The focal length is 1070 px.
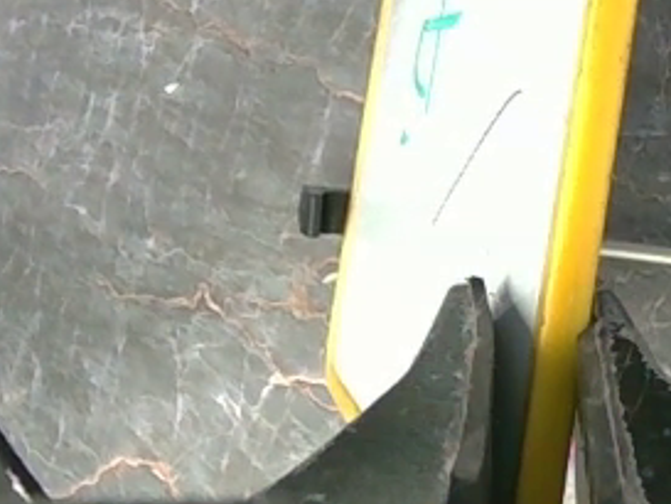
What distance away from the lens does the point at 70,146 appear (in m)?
0.457

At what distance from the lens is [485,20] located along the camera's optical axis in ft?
0.579

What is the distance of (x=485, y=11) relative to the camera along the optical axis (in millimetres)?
177

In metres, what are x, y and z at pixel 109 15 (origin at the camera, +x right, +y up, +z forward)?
(-0.088, 0.096, 0.449)

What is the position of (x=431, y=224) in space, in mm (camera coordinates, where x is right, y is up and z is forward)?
(18, 5, 194)

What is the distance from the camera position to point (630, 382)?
0.103 metres

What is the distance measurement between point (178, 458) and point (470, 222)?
0.262 m

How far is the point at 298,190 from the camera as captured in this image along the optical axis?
0.375 meters

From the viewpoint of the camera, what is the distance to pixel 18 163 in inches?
18.85

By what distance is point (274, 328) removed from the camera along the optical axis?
0.378 m

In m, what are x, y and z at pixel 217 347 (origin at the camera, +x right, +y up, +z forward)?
(-0.039, -0.033, 0.395)

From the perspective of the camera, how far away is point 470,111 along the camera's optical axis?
0.580 feet

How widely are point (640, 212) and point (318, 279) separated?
12.0 centimetres

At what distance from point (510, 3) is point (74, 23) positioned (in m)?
0.332

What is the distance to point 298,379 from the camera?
1.209 feet
